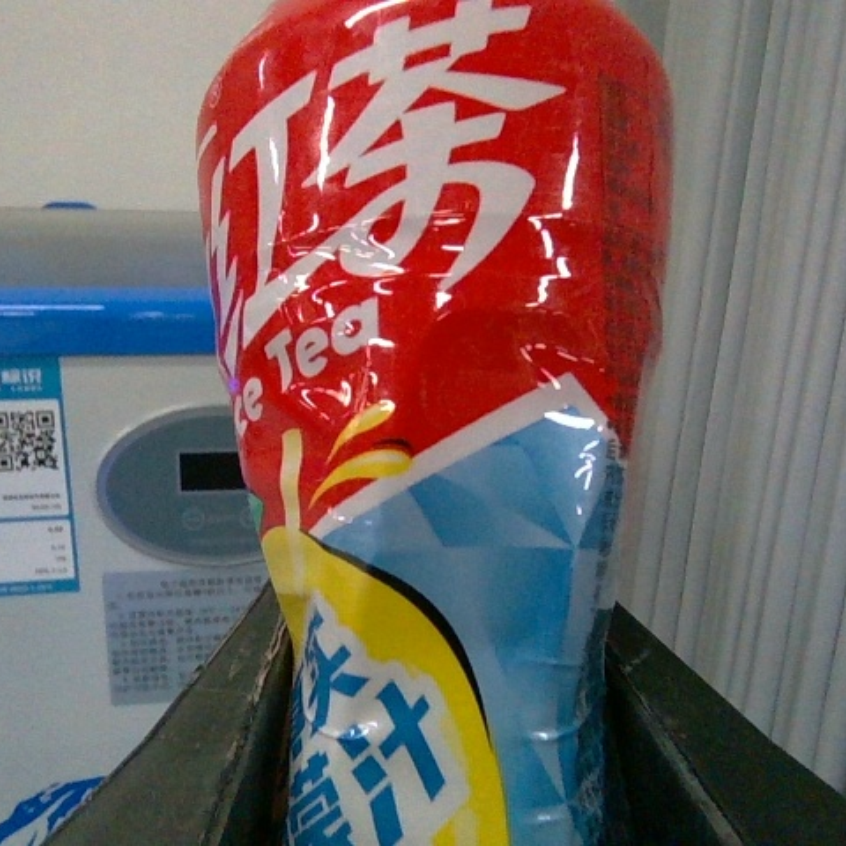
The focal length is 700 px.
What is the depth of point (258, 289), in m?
0.076
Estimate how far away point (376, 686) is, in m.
0.066
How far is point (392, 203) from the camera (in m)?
0.070
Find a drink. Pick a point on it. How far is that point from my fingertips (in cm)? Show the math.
Where the fingertips would meet: at (422, 589), depth ≈ 10.0 cm
Drink: at (437, 441), depth ≈ 6.6 cm
Forward = object depth - fingertip depth = 6.6 - 10.0 = -3.4 cm
Right of the fingertips ≈ -0.1 cm
Down from the fingertips ≈ -2.2 cm
Distance = sqrt(forward^2 + right^2 + down^2) = sqrt((-3.4)^2 + (-0.1)^2 + (-2.2)^2) = 4.1 cm
